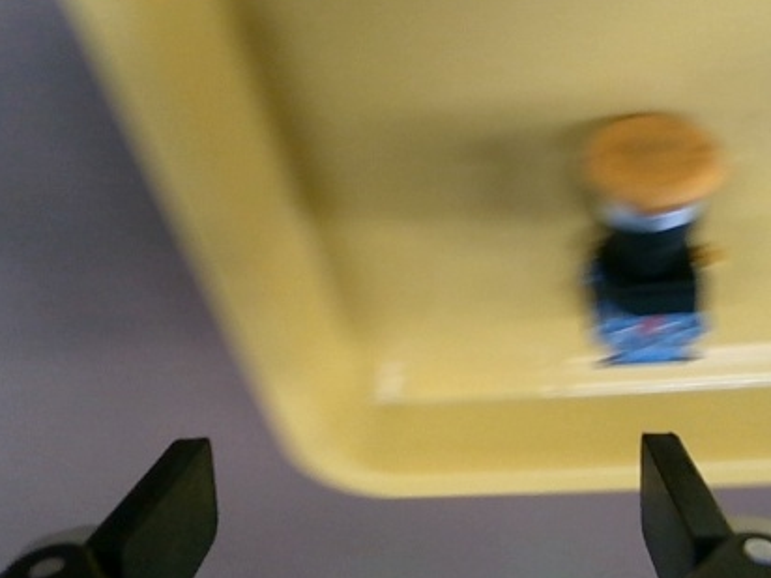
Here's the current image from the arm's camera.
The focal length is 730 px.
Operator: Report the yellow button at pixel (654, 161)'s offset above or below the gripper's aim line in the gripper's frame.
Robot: 6.1 cm up
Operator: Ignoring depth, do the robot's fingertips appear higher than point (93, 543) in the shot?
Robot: yes
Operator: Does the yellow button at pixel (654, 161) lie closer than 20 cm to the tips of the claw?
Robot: yes
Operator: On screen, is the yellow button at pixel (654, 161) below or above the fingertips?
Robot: above
